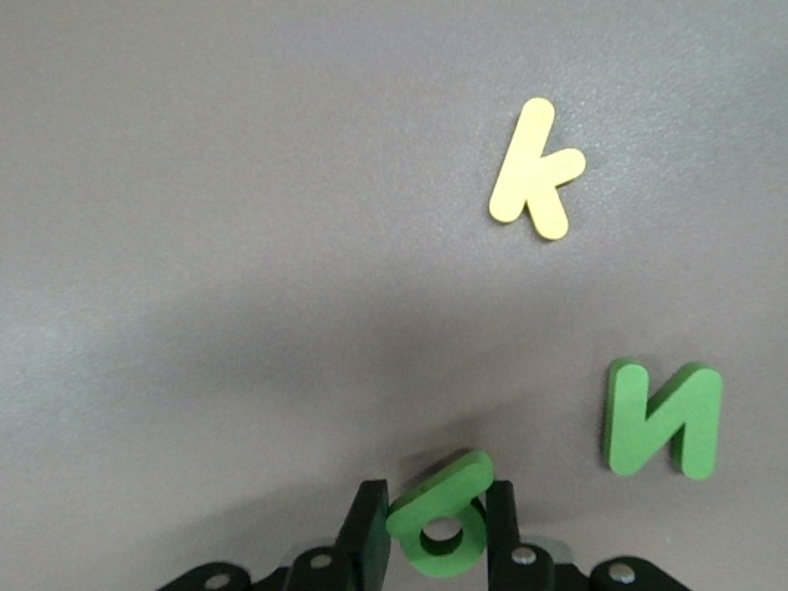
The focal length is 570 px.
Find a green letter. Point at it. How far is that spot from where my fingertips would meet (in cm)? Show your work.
Where the fingertips would meet: pixel (435, 511), depth ≈ 16.4 cm
Green letter: pixel (681, 412), depth ≈ 15.5 cm
Ahead = object depth - fingertip depth = 15.5 - 16.4 = -0.9 cm
Right of the fingertips ≈ 6.8 cm
Down from the fingertips ≈ -3.0 cm
Total distance = √(ahead² + right² + down²) = √((-0.9)² + 6.8² + (-3.0)²) = 7.5 cm
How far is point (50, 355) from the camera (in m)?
0.163
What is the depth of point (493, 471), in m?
0.156
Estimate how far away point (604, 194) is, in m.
0.158
